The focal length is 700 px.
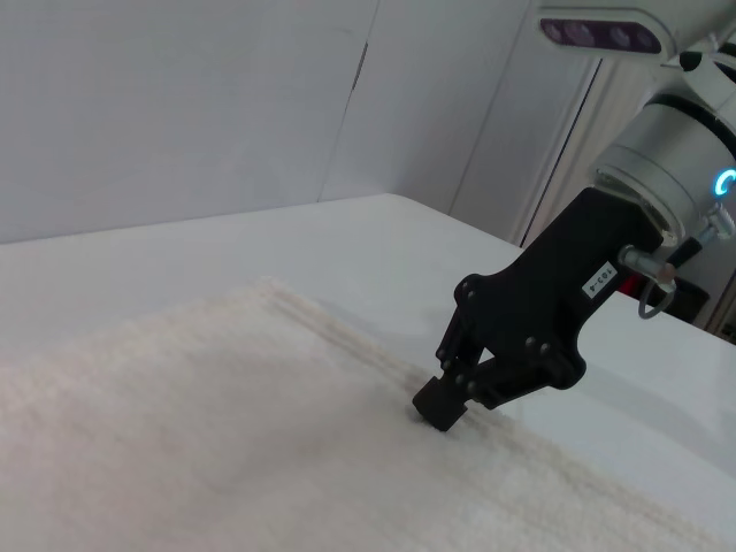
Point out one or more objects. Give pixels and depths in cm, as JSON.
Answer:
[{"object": "towel", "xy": [207, 438], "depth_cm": 31.2}]

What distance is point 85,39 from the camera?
42.4cm

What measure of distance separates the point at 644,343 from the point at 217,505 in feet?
1.473

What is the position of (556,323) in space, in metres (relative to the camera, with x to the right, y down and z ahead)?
(0.090, 0.021, 0.325)

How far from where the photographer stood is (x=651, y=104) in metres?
0.346

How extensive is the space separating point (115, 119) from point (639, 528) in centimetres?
39.7

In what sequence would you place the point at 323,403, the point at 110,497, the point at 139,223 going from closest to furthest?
the point at 110,497 → the point at 323,403 → the point at 139,223

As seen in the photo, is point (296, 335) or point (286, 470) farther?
point (296, 335)

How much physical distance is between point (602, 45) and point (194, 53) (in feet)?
1.002

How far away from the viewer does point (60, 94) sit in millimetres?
428

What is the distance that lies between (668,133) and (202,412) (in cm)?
25.3

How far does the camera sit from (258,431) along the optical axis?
32.8 centimetres

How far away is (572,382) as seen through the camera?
31.8 centimetres

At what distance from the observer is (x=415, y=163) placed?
897mm

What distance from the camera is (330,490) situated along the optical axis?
303 mm

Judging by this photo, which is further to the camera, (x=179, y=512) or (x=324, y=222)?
(x=324, y=222)

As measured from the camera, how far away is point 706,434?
47.2 cm

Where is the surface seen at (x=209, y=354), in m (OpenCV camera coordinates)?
(-0.082, 0.041, 0.381)
